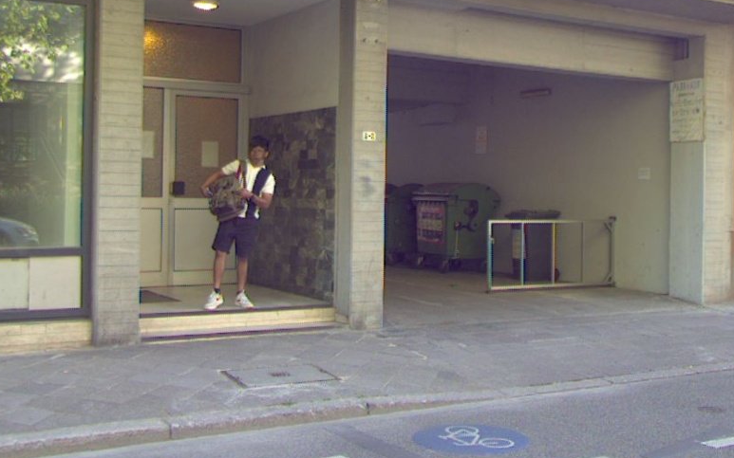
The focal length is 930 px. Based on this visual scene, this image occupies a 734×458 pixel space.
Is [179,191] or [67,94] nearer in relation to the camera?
[67,94]

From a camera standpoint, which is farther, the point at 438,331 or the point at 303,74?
the point at 303,74

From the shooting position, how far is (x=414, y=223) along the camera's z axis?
1602cm

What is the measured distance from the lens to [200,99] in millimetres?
11351

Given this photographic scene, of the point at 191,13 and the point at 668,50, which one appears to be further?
the point at 668,50

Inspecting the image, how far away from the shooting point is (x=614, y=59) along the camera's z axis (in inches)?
475

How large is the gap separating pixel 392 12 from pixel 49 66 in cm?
370

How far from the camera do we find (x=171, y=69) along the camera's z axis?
10955 millimetres

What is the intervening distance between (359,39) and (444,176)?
21.1 feet

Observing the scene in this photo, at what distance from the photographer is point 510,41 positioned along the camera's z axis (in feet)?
36.5

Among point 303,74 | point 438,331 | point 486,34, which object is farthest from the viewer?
point 486,34

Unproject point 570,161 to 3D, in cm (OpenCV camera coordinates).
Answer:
(310, -100, 1432)

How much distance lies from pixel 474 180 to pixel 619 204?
2683 millimetres

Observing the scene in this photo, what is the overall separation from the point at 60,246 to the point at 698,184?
8096 mm

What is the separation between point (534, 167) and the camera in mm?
15062

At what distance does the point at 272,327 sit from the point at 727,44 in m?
7.30

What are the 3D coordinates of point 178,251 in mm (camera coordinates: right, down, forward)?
(-2258, 253, 11144)

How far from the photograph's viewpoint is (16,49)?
1062cm

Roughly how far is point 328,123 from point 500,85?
6.75m

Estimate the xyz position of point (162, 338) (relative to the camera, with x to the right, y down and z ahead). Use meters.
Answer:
(-1.82, 0.93, 8.34)

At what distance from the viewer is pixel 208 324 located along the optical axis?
8.98 m

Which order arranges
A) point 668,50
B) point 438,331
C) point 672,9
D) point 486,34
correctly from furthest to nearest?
point 668,50, point 672,9, point 486,34, point 438,331

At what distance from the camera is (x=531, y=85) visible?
15013 millimetres
